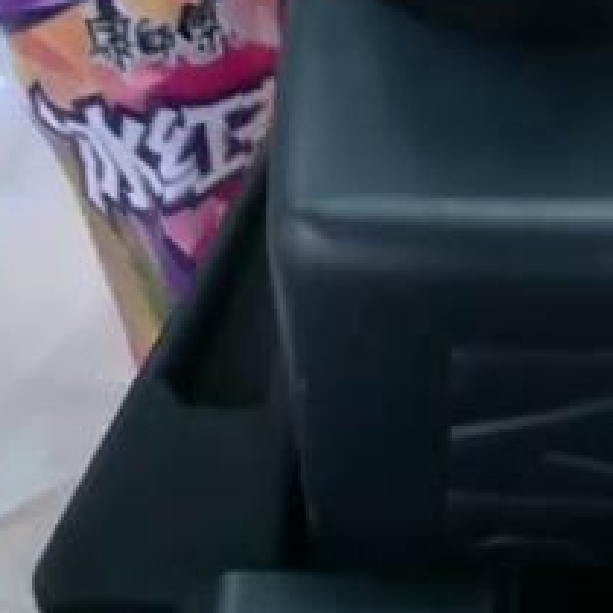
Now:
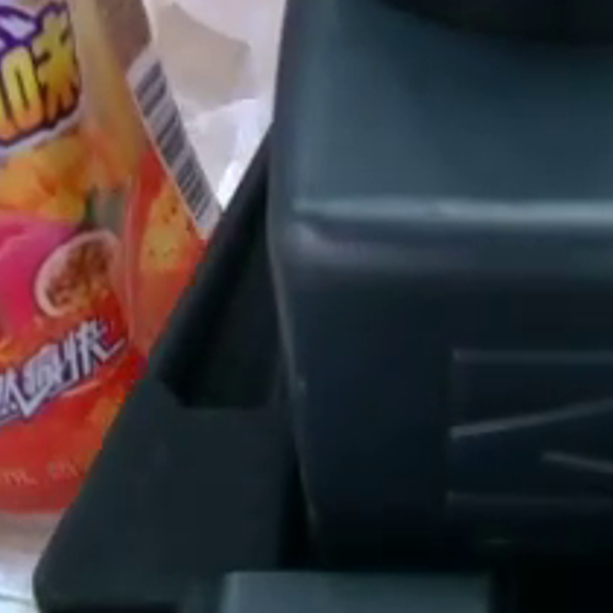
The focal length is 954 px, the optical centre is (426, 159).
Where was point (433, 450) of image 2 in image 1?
on the gripper
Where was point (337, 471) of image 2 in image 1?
on the gripper
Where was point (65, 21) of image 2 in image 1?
hidden
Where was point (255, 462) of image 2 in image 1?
on the gripper
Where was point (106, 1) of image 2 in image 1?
hidden
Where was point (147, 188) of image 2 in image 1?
hidden
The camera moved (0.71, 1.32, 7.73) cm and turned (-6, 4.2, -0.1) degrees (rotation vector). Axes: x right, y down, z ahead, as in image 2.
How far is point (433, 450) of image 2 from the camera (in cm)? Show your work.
Match in image 1: it moves with the camera, so can't triangulate
Estimated depth ≈ 6.2 cm
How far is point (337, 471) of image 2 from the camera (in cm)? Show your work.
Match in image 1: it moves with the camera, so can't triangulate
Estimated depth ≈ 6.4 cm
